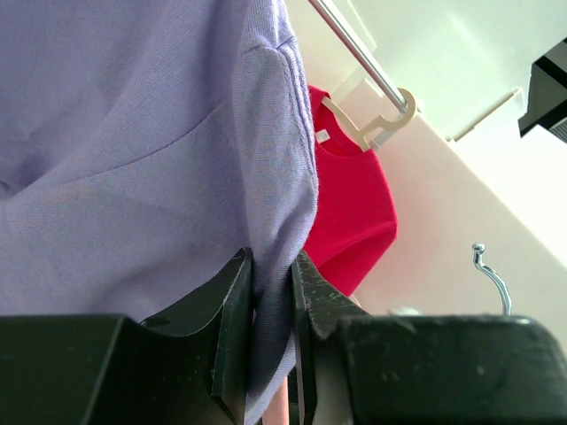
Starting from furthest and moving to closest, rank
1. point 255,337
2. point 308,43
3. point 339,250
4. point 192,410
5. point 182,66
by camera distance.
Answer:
point 308,43 → point 339,250 → point 182,66 → point 255,337 → point 192,410

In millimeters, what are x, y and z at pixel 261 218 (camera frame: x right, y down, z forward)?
(-9, 0, 126)

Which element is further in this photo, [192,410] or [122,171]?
[122,171]

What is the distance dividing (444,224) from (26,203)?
74.3 cm

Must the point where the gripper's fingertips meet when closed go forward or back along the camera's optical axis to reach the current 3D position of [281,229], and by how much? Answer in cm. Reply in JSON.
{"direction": "back", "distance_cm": 2.2}

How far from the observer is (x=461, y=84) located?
1.239 m

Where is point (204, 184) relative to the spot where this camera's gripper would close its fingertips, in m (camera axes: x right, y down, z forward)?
(-0.032, -0.031, 0.011)

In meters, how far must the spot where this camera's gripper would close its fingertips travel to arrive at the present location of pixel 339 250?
0.524

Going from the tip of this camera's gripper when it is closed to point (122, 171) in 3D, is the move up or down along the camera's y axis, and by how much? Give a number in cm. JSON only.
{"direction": "up", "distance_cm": 3.7}

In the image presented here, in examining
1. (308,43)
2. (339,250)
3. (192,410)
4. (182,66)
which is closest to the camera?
(192,410)

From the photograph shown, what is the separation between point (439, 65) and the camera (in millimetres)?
1102

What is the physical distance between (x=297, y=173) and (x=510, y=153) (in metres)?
2.093

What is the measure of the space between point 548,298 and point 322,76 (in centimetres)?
67.7

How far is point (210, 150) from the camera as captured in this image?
0.158 meters

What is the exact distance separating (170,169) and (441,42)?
113.0 centimetres

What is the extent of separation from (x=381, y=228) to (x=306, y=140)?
529 millimetres

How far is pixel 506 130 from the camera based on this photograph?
1.672 m

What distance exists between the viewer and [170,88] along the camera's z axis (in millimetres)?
153

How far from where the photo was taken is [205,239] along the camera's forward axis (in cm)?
16.3

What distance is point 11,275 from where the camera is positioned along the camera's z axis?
0.165 meters

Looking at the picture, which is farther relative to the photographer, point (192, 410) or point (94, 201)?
point (94, 201)

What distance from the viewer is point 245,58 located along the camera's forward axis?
12.6cm

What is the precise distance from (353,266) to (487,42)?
3.234 ft

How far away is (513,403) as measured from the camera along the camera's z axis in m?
0.029

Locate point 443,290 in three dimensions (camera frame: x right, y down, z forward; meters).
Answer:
(0.330, 0.154, 0.723)

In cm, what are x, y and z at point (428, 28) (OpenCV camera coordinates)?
(39.9, -53.0, 96.3)

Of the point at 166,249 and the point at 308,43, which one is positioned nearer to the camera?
the point at 166,249
